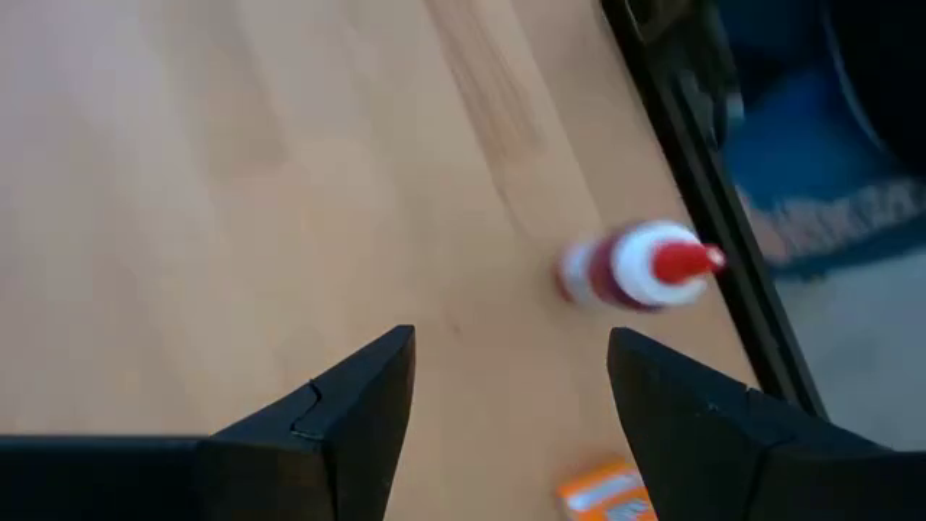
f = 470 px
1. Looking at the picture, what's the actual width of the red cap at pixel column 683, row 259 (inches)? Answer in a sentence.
The true width of the red cap at pixel column 683, row 259 is 0.5 in.
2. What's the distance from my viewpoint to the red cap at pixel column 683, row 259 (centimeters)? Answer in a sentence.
The red cap at pixel column 683, row 259 appears at a camera distance of 14.5 cm.
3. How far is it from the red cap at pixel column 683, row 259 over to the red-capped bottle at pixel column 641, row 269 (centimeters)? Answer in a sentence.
In the real scene, the red cap at pixel column 683, row 259 and the red-capped bottle at pixel column 641, row 269 are separated by 1.6 cm, point to point.
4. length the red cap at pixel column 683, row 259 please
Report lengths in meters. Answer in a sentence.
In real life, the red cap at pixel column 683, row 259 is about 0.022 m long.
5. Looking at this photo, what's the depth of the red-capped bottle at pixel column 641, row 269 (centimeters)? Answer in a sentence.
In camera coordinates, the red-capped bottle at pixel column 641, row 269 has a depth of 15.8 cm.
